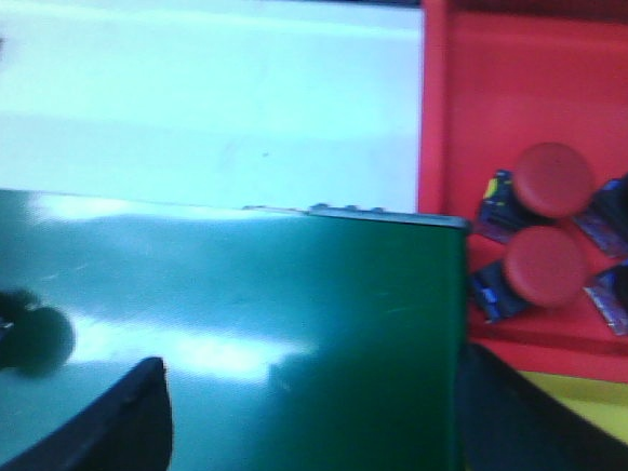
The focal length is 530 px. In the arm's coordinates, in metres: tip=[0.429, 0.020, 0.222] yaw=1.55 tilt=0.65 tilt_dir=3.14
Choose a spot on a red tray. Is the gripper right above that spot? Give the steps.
Red tray: pixel (451, 108)
Where the gripper would land: (325, 400)
Error right in the picture ≈ 0.086 m
Error up in the picture ≈ 0.181 m
Picture right, in the arm's axes = (cos(yaw), sin(yaw)) = (cos(1.55), sin(1.55)) = (0.021, 1.000)
Picture up, in the arm's axes = (-sin(yaw), cos(yaw)) = (-1.000, 0.021)
Move = error right × picture right + error up × picture up = 0.086 × (0.021, 1.000) + 0.181 × (-1.000, 0.021) = (-0.179, 0.090) m
Goal = tip + move = (0.429, 0.020) + (-0.179, 0.090) = (0.250, 0.110) m
Distance to move = √((-0.179)² + 0.090²) = 0.200 m
Lined up (within 0.02 m)? 0.200 ≥ 0.02, so no
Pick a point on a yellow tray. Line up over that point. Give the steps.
Yellow tray: pixel (602, 394)
Where the gripper would land: (325, 400)
Error right in the picture ≈ 0.149 m
Error up in the picture ≈ 0.001 m
Picture right, in the arm's axes = (cos(yaw), sin(yaw)) = (cos(1.55), sin(1.55)) = (0.021, 1.000)
Picture up, in the arm's axes = (-sin(yaw), cos(yaw)) = (-1.000, 0.021)
Move = error right × picture right + error up × picture up = 0.149 × (0.021, 1.000) + 0.001 × (-1.000, 0.021) = (0.002, 0.149) m
Goal = tip + move = (0.429, 0.020) + (0.002, 0.149) = (0.431, 0.169) m
Distance to move = √(0.002² + 0.149²) = 0.149 m
Lined up before the move (within 0.02 m)? 0.149 ≥ 0.02, so no
